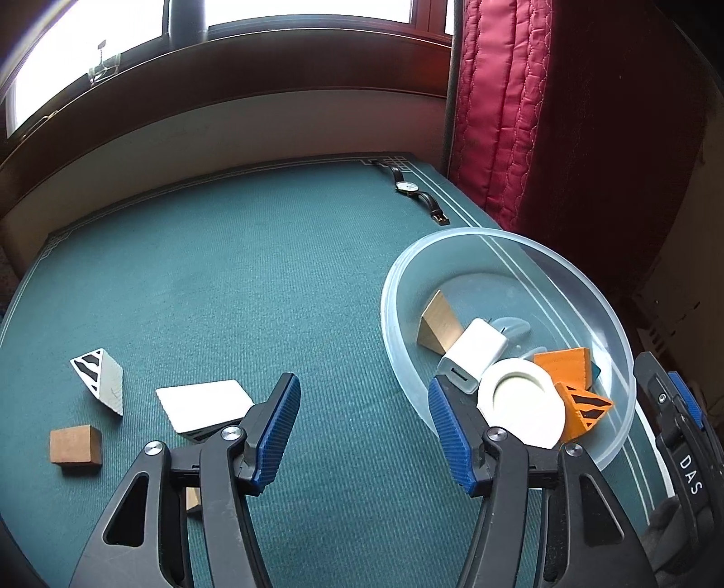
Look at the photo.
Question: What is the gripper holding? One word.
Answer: Nothing

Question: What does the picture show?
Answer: An open gripper with blue-padded fingers is over a teal surface with a few blocks, a wristwatch and a clear bowl of small objects.

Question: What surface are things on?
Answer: A teal, cloth-like tabletop

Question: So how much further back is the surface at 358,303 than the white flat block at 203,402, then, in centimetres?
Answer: 8.8 centimeters

